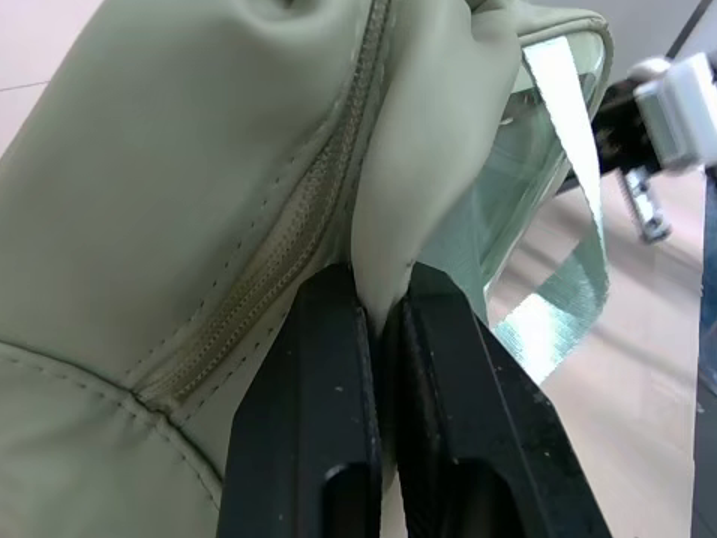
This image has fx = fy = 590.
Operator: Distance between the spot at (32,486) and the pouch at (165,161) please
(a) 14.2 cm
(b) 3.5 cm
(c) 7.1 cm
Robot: (c) 7.1 cm
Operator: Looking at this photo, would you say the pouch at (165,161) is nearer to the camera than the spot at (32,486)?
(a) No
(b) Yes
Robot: (b) Yes
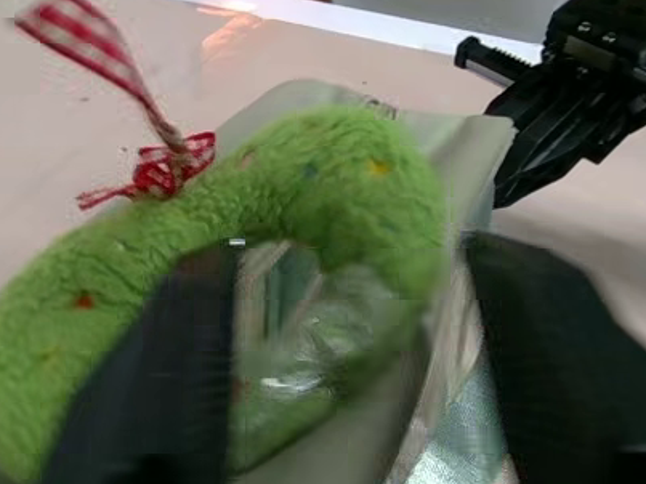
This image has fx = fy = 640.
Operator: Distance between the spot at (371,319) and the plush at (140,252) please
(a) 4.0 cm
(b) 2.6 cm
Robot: (a) 4.0 cm
